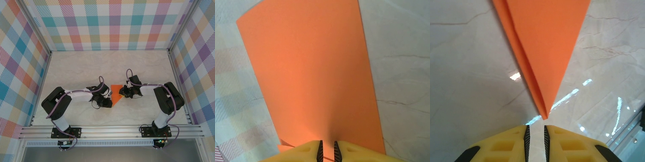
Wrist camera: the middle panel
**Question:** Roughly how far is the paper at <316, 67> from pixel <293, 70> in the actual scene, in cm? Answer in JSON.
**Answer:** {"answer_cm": 2.1}

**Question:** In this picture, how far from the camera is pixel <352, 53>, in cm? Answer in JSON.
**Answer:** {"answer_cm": 6.6}

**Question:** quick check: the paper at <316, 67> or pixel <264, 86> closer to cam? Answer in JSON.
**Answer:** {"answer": "paper at <316, 67>"}

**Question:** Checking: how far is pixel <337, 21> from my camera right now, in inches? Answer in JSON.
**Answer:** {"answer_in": 2.6}

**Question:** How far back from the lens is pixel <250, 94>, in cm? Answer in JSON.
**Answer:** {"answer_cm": 16.6}

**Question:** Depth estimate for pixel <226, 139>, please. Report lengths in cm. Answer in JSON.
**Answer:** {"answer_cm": 39.4}

